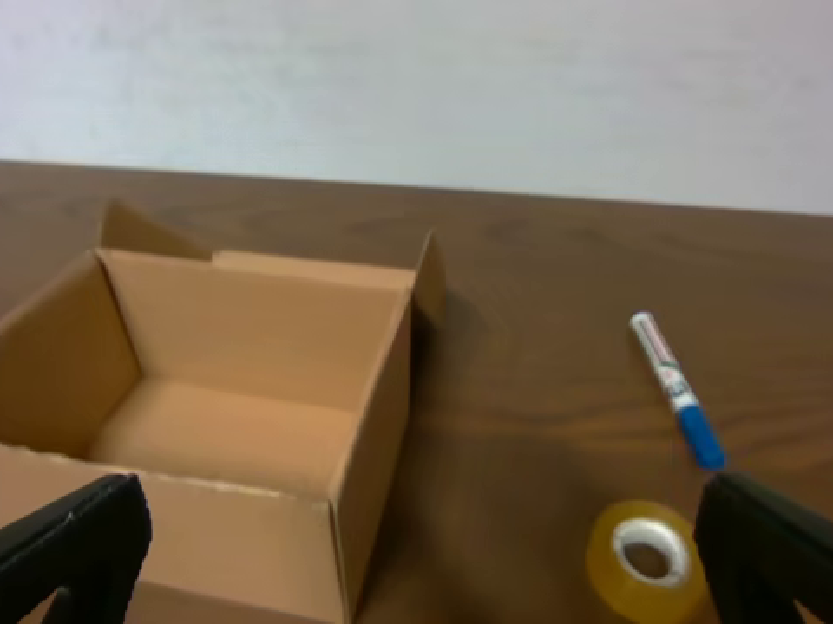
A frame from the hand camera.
If you pan a magnifier downward starting at the photo's top edge, which of the smooth white blue-capped marker seen at (693, 423) or the tape roll seen at (651, 586) does it pass over first?
the smooth white blue-capped marker

Pulling the smooth white blue-capped marker seen at (693, 423) to centre it in the picture: is the trailing edge its left or right side?
right

